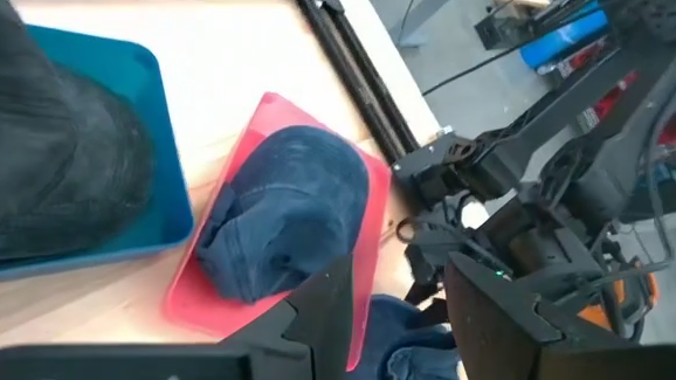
> To point the jaws dead-on at the dark hat @ <60, 144>, how much should they move horizontally and vertically in the gripper frame, in inches? Roughly is fine.
Left by 8 inches, up by 0 inches
> How far must I push the gripper forward so the fingertips line up with the dark hat @ <60, 144>, in inches? Roughly is fine.
~5 inches
